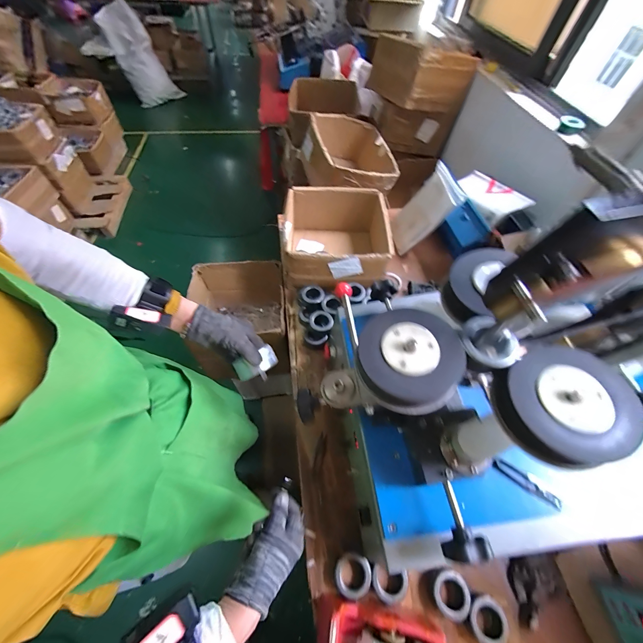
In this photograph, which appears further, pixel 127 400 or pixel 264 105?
pixel 264 105

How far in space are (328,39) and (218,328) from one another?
1.83 m

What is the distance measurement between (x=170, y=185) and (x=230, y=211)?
0.61 meters

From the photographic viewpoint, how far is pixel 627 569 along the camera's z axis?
0.56 meters

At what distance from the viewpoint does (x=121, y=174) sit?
2.09 metres

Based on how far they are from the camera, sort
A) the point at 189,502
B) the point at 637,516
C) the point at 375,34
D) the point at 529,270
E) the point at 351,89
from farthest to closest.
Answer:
the point at 375,34 → the point at 351,89 → the point at 637,516 → the point at 189,502 → the point at 529,270

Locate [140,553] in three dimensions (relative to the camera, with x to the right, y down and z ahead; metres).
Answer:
(-0.215, 0.275, 0.329)

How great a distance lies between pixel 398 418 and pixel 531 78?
1.26 m

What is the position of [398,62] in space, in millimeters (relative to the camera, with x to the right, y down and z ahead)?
(308, -1035, 1107)

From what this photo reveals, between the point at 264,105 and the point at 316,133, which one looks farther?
the point at 264,105

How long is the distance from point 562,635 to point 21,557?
32.96 inches

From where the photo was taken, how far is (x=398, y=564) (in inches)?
16.50

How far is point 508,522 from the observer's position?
1.403 ft

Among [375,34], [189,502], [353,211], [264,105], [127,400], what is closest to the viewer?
[127,400]

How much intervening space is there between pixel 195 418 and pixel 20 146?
6.918ft

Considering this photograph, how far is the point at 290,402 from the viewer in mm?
1310

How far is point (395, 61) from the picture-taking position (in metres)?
1.13

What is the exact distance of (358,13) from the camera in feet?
4.73

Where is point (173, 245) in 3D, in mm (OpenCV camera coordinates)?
(-1100, -566, 2058)

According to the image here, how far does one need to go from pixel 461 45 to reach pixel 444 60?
260 millimetres

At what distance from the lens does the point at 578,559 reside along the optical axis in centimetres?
57.3

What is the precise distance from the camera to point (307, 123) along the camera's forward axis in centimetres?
111.9

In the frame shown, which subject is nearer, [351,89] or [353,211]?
[353,211]
